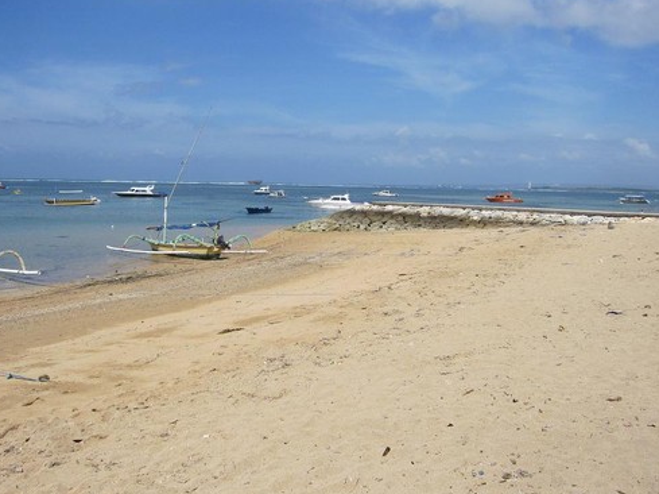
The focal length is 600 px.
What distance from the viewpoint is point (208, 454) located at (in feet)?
16.2

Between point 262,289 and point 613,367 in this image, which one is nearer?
point 613,367

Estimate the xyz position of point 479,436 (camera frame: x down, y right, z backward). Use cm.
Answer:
(148, 117, -477)

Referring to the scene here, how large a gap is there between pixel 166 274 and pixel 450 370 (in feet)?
50.0

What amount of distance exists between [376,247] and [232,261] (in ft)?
20.5

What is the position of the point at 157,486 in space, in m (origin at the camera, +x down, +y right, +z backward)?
(1.81, -1.30, -4.50)

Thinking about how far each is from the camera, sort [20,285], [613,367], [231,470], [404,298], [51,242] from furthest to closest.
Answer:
[51,242]
[20,285]
[404,298]
[613,367]
[231,470]

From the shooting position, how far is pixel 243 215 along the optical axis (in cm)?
5935

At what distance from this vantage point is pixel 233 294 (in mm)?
14992

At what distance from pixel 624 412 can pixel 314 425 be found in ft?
8.43

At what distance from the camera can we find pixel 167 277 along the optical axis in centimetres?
1931

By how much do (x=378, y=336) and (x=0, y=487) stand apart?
15.9ft

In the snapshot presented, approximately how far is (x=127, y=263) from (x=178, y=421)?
739 inches

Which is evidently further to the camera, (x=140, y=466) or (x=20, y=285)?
(x=20, y=285)

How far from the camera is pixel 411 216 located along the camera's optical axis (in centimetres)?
3916

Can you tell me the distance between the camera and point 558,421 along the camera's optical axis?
4.96 metres

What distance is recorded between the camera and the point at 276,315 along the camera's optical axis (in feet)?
36.3

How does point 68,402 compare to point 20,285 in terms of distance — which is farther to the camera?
point 20,285

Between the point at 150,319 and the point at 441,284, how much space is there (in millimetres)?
5956

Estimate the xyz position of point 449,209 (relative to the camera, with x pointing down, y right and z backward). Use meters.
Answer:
(-2.38, 7.69, -39.14)

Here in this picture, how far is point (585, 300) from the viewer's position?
955 cm

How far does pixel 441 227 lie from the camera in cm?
3619

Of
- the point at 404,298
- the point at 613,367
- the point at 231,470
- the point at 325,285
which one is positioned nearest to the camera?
the point at 231,470
